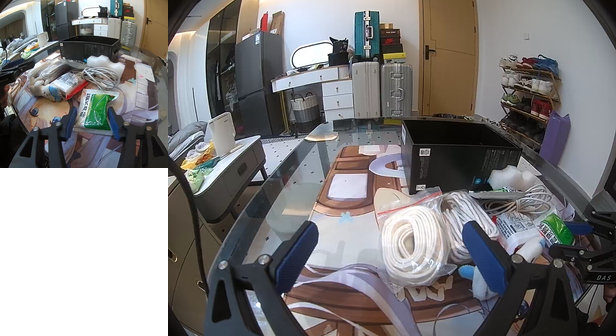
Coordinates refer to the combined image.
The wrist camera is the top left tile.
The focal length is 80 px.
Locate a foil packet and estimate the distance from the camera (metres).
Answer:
[75,63], 0.160 metres

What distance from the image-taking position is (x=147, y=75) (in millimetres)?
188

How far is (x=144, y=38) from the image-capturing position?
1410 millimetres

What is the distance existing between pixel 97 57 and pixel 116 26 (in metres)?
1.777

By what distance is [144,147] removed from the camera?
0.036 m

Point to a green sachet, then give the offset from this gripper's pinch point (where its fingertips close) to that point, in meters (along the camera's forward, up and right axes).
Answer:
(98,109), offset (-0.016, 0.008, 0.006)

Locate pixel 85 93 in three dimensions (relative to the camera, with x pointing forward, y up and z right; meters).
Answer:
(0.144, -0.018, 0.003)

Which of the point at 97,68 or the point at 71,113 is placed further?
the point at 97,68

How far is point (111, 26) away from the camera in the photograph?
1.367 meters

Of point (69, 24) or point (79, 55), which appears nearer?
point (79, 55)

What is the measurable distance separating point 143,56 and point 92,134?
48.7cm

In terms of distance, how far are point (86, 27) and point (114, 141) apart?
262.0cm

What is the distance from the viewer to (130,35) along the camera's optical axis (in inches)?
49.46

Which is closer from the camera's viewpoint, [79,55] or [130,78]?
[130,78]

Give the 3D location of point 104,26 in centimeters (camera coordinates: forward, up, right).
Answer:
(145.1, 136.6, 42.8)

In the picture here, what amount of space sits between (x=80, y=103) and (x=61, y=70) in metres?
0.100

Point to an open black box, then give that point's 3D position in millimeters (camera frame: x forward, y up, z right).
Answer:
(88, 47), at (185, 92, 9)

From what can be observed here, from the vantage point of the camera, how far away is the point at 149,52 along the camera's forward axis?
39.5cm

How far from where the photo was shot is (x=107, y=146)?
0.082 meters

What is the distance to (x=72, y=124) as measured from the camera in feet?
0.287

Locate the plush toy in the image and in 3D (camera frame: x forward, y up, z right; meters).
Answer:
(45,87), at (0.131, -0.006, -0.069)
